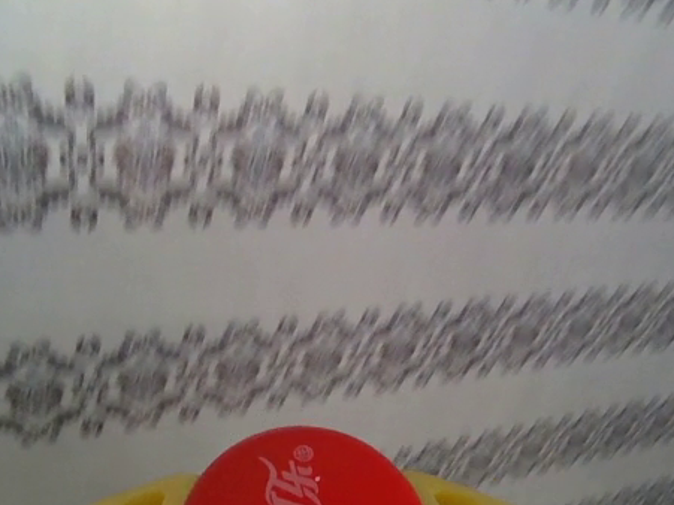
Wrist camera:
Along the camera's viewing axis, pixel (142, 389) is 13.5 inches out.
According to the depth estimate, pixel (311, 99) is 12.4 inches from the camera.
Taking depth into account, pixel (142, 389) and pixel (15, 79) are 7.2 inches apart.
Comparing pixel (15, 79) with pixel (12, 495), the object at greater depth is pixel (12, 495).
